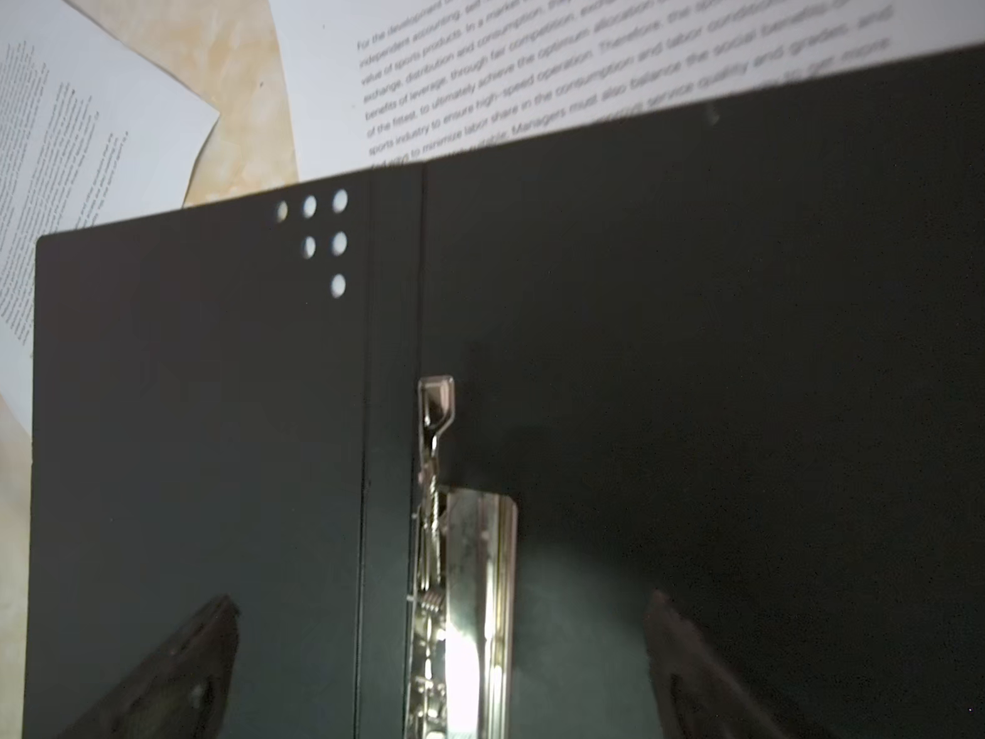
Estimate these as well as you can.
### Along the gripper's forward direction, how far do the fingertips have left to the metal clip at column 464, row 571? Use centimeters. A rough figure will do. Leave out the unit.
3

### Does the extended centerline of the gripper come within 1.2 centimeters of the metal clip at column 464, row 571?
nope

